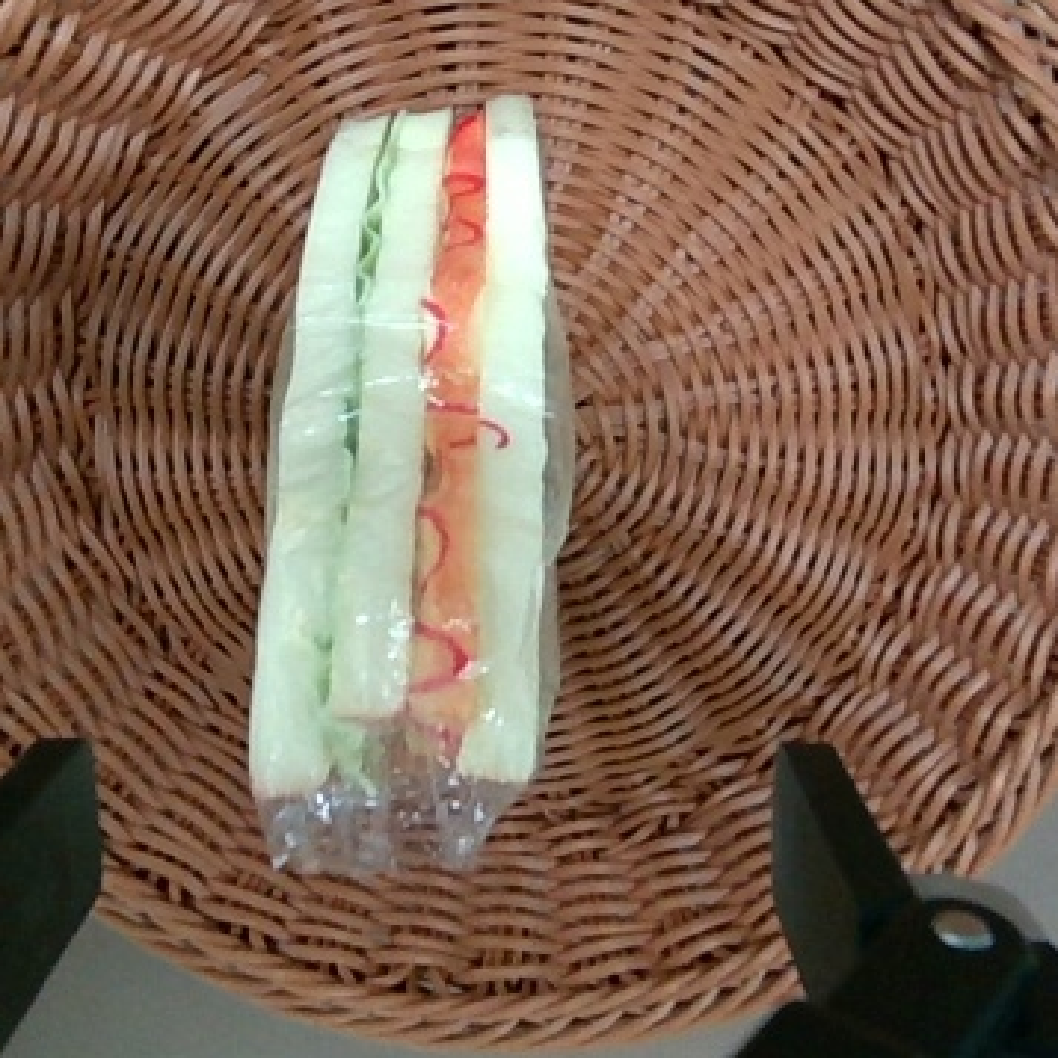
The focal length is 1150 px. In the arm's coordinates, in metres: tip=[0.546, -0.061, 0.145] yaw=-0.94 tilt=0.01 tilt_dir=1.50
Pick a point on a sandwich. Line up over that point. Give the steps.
Sandwich: pixel (410, 484)
Where the gripper would land: (453, 701)
Error right in the image ≈ -0.008 m
Error up in the image ≈ 0.029 m
Image right, in the arm's axes = (cos(yaw), sin(yaw)) = (cos(-0.94), sin(-0.94)) = (0.590, -0.808)
Image up, in the arm's axes = (-sin(yaw), cos(yaw)) = (0.808, 0.590)
Move = error right * image right + error up * image up = -0.008 * (0.590, -0.808) + 0.029 * (0.808, 0.590) = (0.019, 0.024) m
Target = tip + move = (0.546, -0.061) + (0.019, 0.024) = (0.565, -0.037) m
Length of the move = sqrt(0.019^2 + 0.024^2) = 0.031 m
Lined up already (within 0.02 m)? 0.031 >= 0.02, so no
